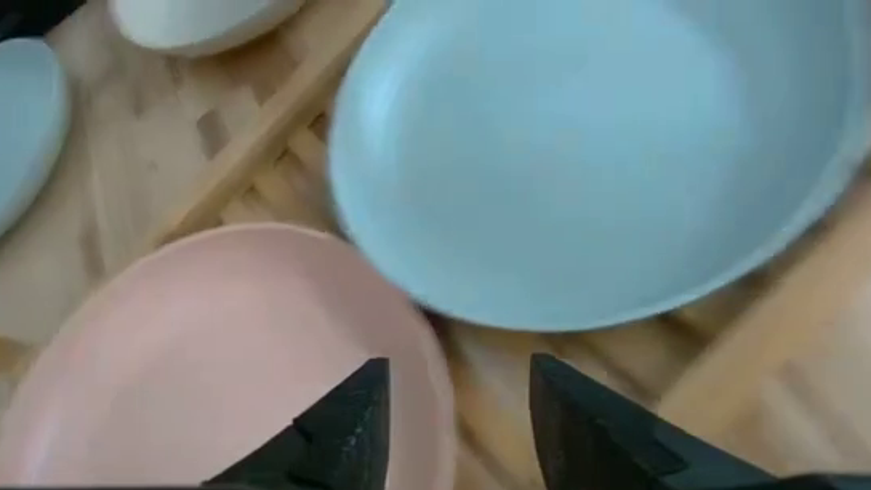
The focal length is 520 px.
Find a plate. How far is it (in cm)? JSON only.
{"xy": [596, 149], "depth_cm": 20.4}
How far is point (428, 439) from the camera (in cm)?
18.2
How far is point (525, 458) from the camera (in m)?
0.181
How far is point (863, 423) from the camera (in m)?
0.150
